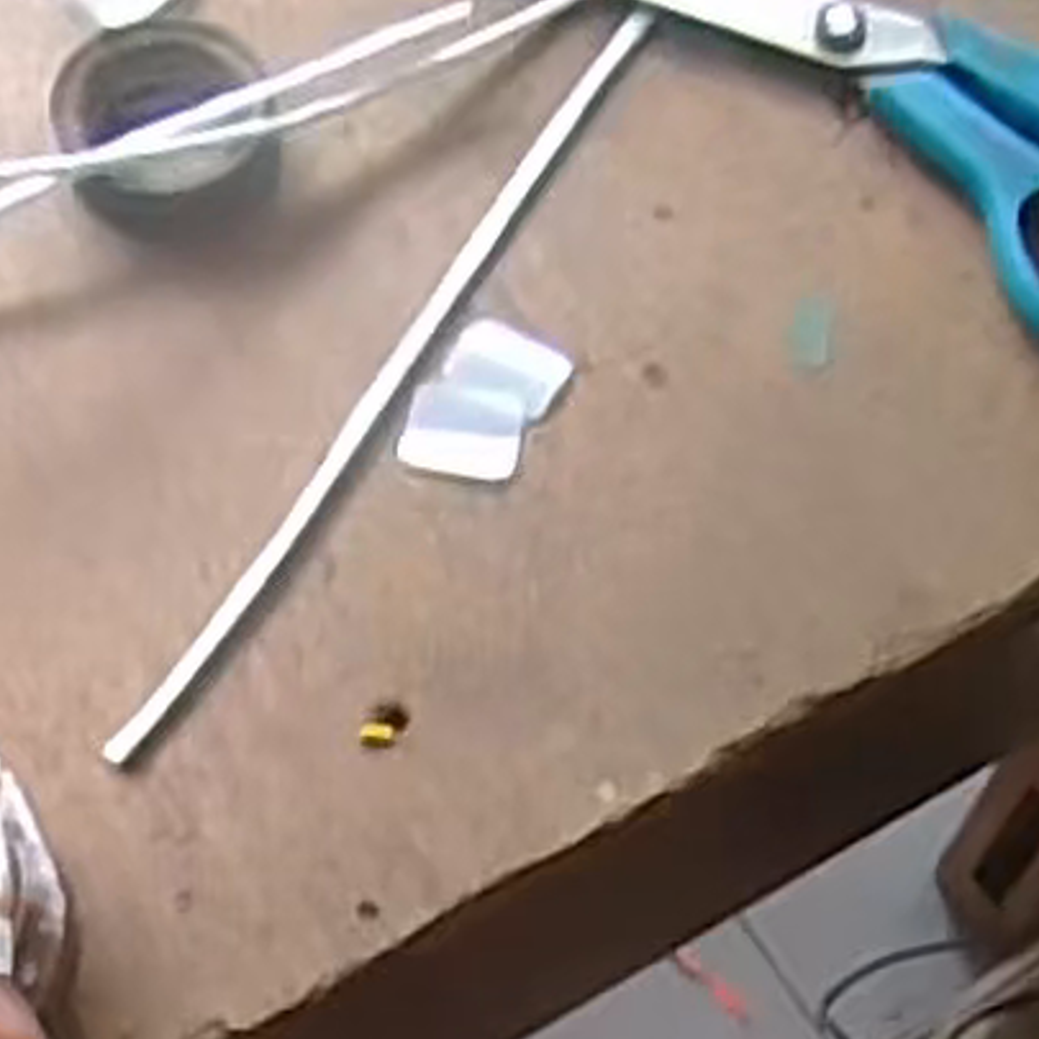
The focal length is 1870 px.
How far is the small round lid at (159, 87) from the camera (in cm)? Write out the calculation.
Endpoints: (55, 144), (280, 144)
True size ~ 4.9 cm
Size in pixels = 280 - 55 = 225 px
Distance from the camera = focal length * true size / size in pixels = 1870 * 4.9 / 225 = 40.7 cm
